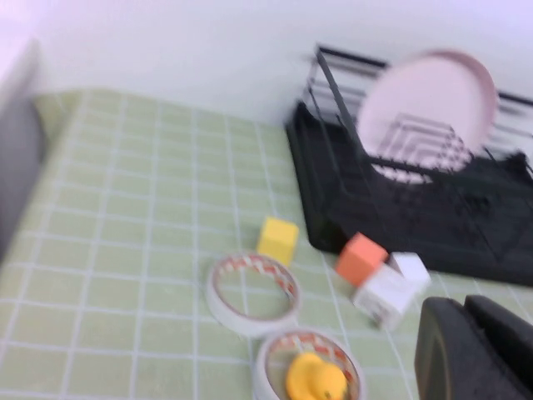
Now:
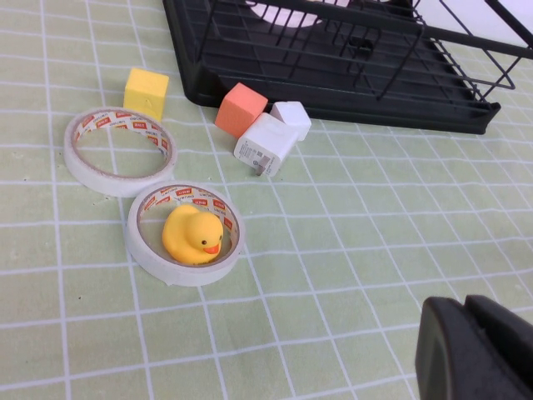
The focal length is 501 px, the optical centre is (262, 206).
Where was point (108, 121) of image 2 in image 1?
[244, 264]
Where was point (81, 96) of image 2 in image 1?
[221, 238]
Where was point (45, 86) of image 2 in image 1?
[193, 228]
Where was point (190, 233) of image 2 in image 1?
[314, 384]
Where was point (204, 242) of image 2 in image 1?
[327, 395]
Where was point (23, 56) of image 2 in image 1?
[178, 201]
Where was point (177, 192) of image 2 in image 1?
[301, 338]
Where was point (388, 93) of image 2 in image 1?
[507, 252]
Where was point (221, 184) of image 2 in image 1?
[342, 334]
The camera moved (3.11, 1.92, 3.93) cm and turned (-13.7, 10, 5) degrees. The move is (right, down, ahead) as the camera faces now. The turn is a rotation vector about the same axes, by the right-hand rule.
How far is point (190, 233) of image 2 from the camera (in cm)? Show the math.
Match in image 1: (314, 384)
Lens distortion: small
With the camera's turn undone = (314, 384) rotated by (13.7, -10, -5) degrees = (235, 256)
Shift in x = 235 - 190 = 45 px
Pixels from centre = 235 - 262 = -27 px
Depth = (focal length * move right - pixels from centre * move ahead) / shift = (501 * 3.11 - (-27) * 3.93) / 45 = (1558.11 - (-106.11)) / 45 = 1664.22 / 45 = 37.0 cm
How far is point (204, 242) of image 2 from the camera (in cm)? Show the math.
Match in image 1: (327, 395)
Lens distortion: small
With the camera's turn undone = (327, 395) rotated by (13.7, -10, -5) degrees = (248, 264)
Shift in x = 248 - 204 = 44 px
Pixels from centre = 248 - 262 = -14 px
Depth = (focal length * move right - pixels from centre * move ahead) / shift = (501 * 3.11 - (-14) * 3.93) / 44 = (1558.11 - (-55.02)) / 44 = 1613.13 / 44 = 36.7 cm
